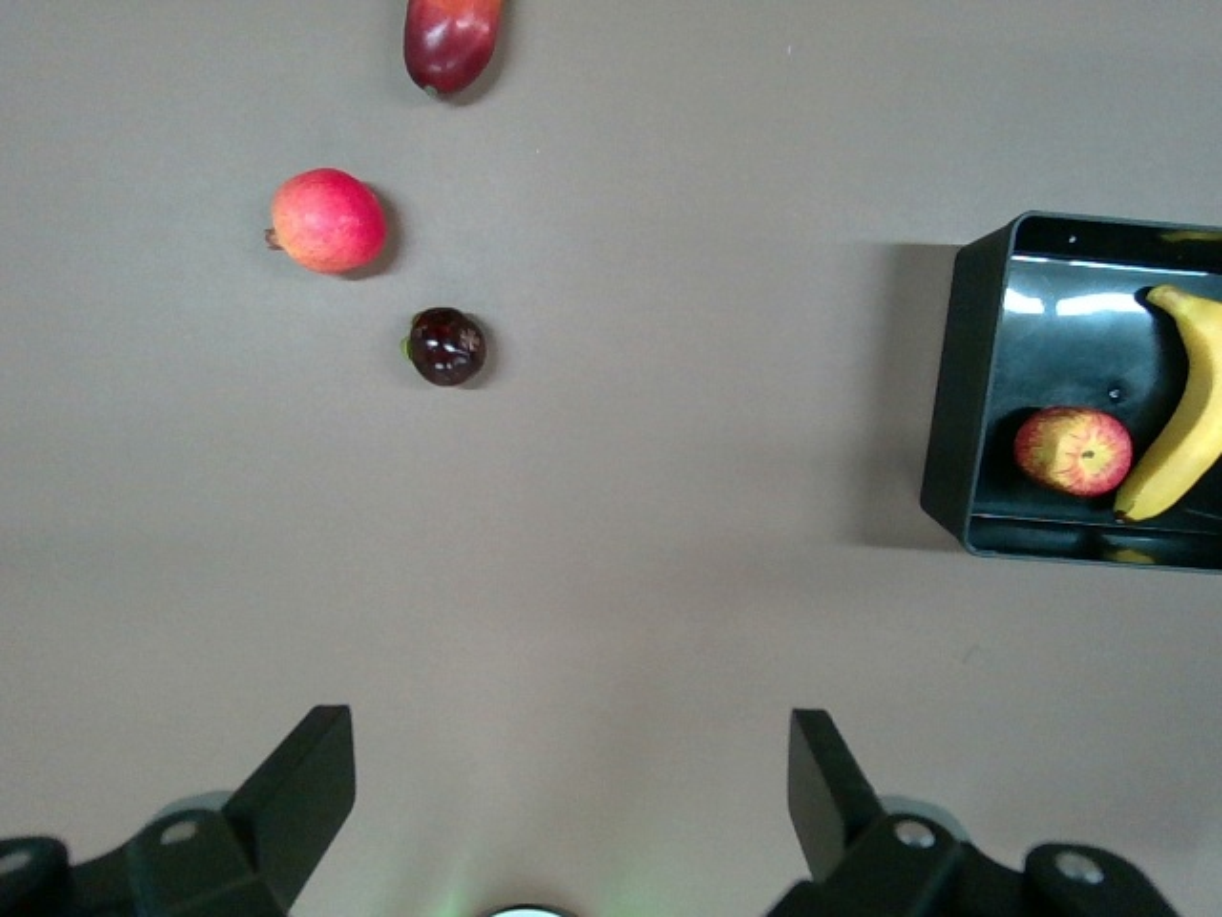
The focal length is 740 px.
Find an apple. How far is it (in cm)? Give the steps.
Location: (1074, 453)
Endpoints: (1074, 407), (1074, 495)
Size in the image = 495 − 407 = 88 px
Real size ≈ 6.7 cm
Depth = focal length × real size ÷ size in the image = 740 × 6.7 ÷ 88 = 56.3 cm
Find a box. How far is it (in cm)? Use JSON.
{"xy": [949, 383], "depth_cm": 58.7}
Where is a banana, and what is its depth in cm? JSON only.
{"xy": [1182, 409], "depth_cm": 59.4}
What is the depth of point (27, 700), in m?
0.658
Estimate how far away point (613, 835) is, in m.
0.683
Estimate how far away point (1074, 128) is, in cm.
58.1
